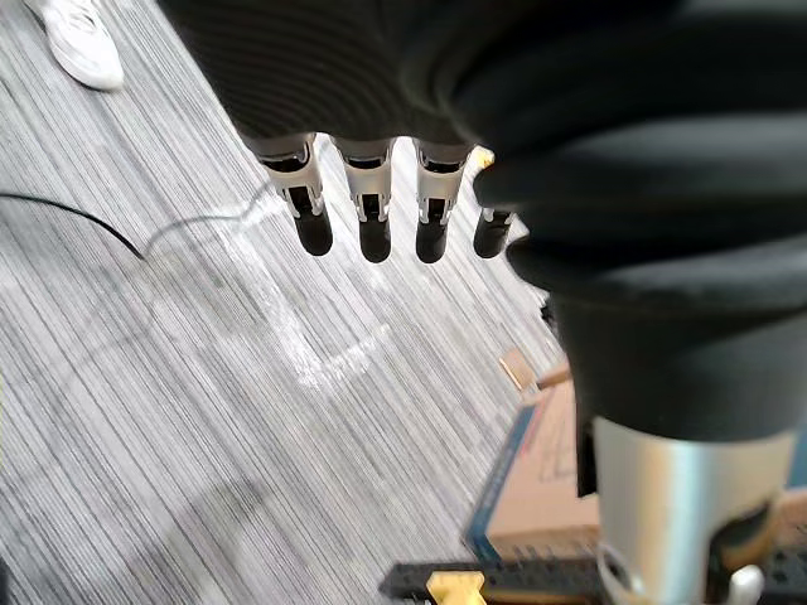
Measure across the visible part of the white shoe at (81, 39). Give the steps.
Physical size ≈ 10.7 cm
Opposite edges: (53, 55), (105, 27)
Apparent size = √((105 - 53)² + (55 - 27)²) = 59 px
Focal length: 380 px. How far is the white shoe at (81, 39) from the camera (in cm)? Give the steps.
Depth = focal length × physical size / apparent size = 380 × 10.7 / 59 = 68.9 cm
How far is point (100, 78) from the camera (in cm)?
66.5
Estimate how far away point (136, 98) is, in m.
0.718
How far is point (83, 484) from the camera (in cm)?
44.3
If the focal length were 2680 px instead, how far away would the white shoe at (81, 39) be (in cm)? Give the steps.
Depth = focal length × physical size / apparent size = 2680 × 10.7 / 59 = 486.0 cm
